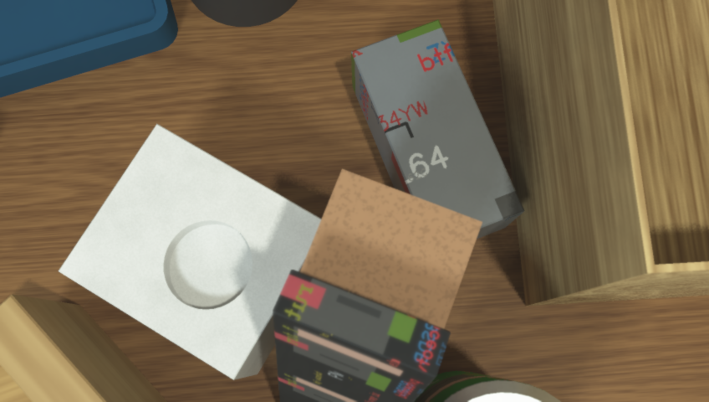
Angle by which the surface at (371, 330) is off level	15°
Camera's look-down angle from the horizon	78°
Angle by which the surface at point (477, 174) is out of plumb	90°
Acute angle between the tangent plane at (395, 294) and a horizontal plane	0°
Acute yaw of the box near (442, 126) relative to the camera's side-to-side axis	69°
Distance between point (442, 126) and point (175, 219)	5 inches
